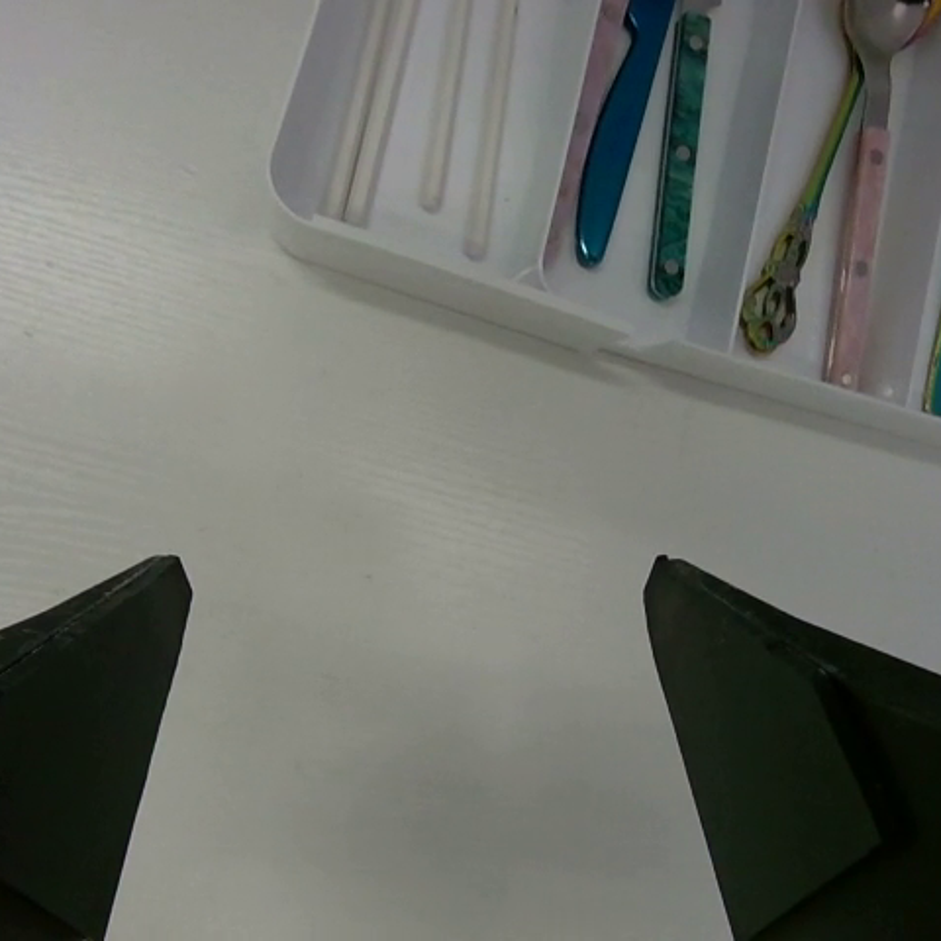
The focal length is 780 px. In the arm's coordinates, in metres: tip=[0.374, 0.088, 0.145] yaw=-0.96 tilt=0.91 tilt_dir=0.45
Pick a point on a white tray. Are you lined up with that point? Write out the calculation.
White tray: pixel (777, 57)
Spot straight below the gripper: (342, 537)
Error right in the image ≈ 0.176 m
Error up in the image ≈ 0.194 m
Image right, in the arm's axes = (cos(yaw), sin(yaw)) = (cos(-0.96), sin(-0.96)) = (0.574, -0.819)
Image up, in the arm's axes = (-sin(yaw), cos(yaw)) = (0.819, 0.574)
Move = error right · image right + error up · image up = 0.176 · (0.574, -0.819) + 0.194 · (0.819, 0.574) = (0.260, -0.033) m
Target = tip + move = (0.374, 0.088) + (0.260, -0.033) = (0.634, 0.055) m
Distance to move = √(0.260² + (-0.033)²) = 0.262 m
Lined up (within 0.02 m)? 0.262 ≥ 0.02, so no
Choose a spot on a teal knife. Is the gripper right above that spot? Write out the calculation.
Teal knife: pixel (667, 269)
Spot straight below the gripper: (342, 537)
Error right in the image ≈ 0.124 m
Error up in the image ≈ 0.102 m
Image right, in the arm's axes = (cos(yaw), sin(yaw)) = (cos(-0.96), sin(-0.96)) = (0.574, -0.819)
Image up, in the arm's axes = (-sin(yaw), cos(yaw)) = (0.819, 0.574)
Move = error right · image right + error up · image up = 0.124 · (0.574, -0.819) + 0.102 · (0.819, 0.574) = (0.155, -0.043) m
Target = tip + move = (0.374, 0.088) + (0.155, -0.043) = (0.529, 0.045) m
Distance to move = √(0.155² + (-0.043)²) = 0.161 m
Lined up (within 0.02 m)? 0.161 ≥ 0.02, so no
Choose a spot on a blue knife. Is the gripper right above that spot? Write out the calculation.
Blue knife: pixel (616, 136)
Spot straight below the gripper: (342, 537)
Error right in the image ≈ 0.104 m
Error up in the image ≈ 0.154 m
Image right, in the arm's axes = (cos(yaw), sin(yaw)) = (cos(-0.96), sin(-0.96)) = (0.574, -0.819)
Image up, in the arm's axes = (-sin(yaw), cos(yaw)) = (0.819, 0.574)
Move = error right · image right + error up · image up = 0.104 · (0.574, -0.819) + 0.154 · (0.819, 0.574) = (0.186, 0.003) m
Target = tip + move = (0.374, 0.088) + (0.186, 0.003) = (0.560, 0.091) m
Distance to move = √(0.186² + 0.003²) = 0.186 m
Lined up (within 0.02 m)? 0.186 ≥ 0.02, so no
